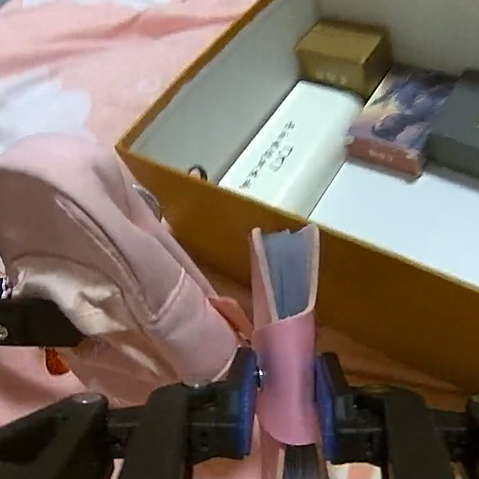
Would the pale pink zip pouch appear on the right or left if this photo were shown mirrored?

right

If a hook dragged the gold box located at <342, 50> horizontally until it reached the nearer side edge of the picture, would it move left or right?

right

